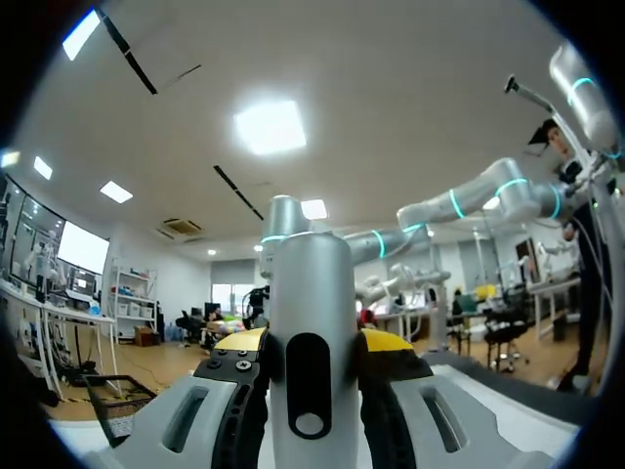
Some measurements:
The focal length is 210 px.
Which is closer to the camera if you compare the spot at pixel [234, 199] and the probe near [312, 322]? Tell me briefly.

That's the probe near [312, 322].

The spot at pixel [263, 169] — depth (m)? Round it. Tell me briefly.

2.5 m from the camera.

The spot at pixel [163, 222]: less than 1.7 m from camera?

No

